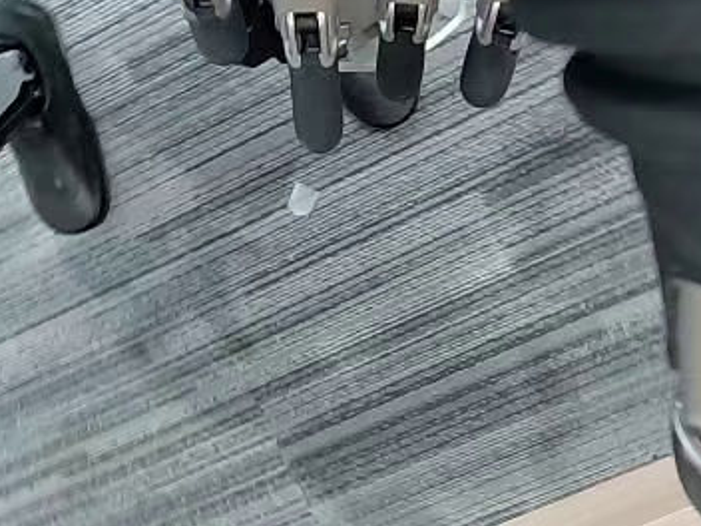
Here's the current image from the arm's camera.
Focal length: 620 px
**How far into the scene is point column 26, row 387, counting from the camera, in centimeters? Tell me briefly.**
Point column 26, row 387 lies at roughly 54.1 cm from the camera.

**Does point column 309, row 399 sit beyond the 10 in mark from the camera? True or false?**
true

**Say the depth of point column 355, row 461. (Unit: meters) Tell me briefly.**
The camera sees point column 355, row 461 at a depth of 0.531 m.

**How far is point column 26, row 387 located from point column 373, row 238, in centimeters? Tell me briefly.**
As the crow flies, point column 26, row 387 to point column 373, row 238 is 32.4 cm.

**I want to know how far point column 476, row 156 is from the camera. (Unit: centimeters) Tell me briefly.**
Point column 476, row 156 lies at roughly 48.5 cm from the camera.

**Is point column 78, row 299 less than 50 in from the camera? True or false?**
true

